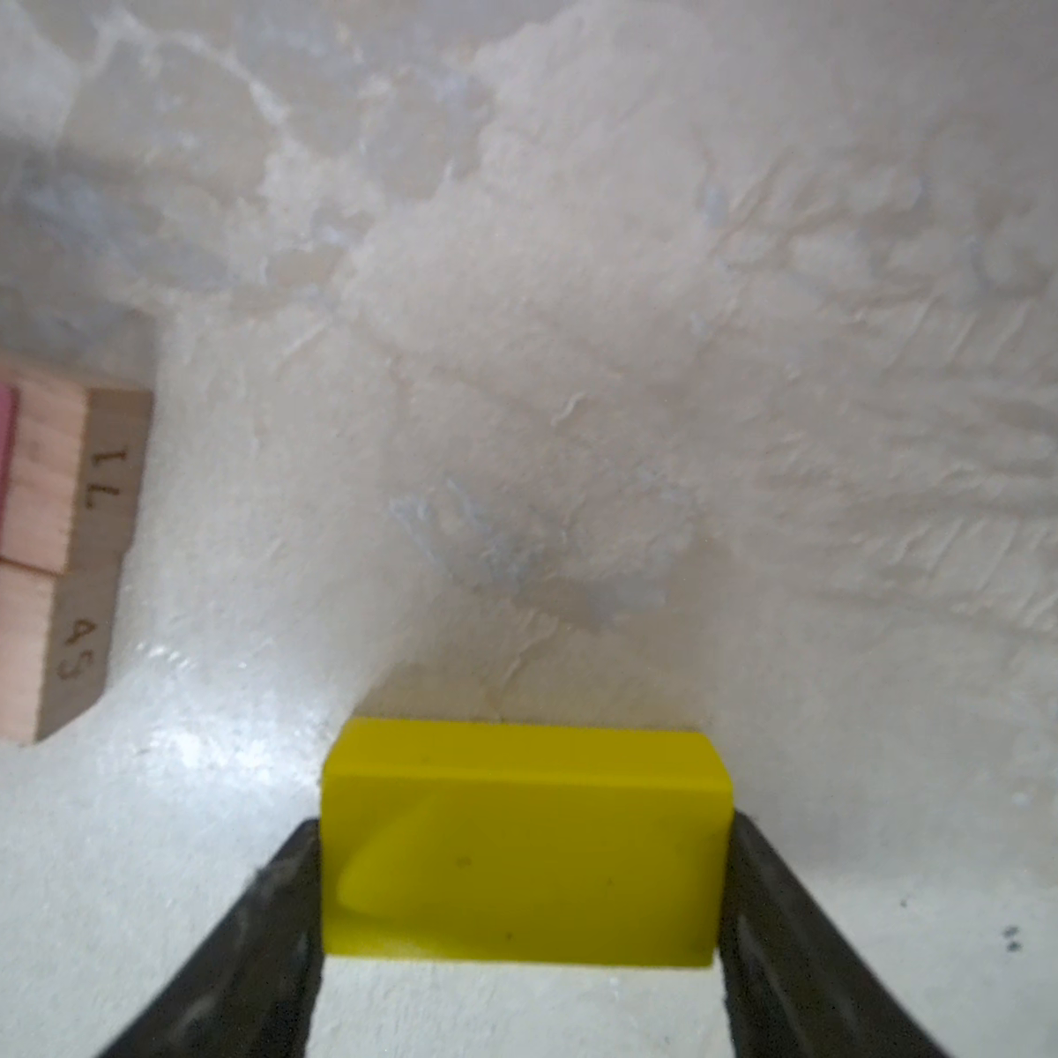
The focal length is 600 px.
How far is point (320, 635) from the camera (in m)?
0.098
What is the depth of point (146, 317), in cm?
8.9
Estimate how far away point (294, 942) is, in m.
0.080
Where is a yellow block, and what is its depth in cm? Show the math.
Position in the image: (515, 843)
Edge pixels: (321, 835), (725, 853)
Span in pixels = √((725 − 321)² + (853 − 835)²) = 404 px
Actual span ≈ 5.9 cm
Depth = focal length × actual span ÷ span in pixels = 600 × 5.9 ÷ 404 = 8.8 cm
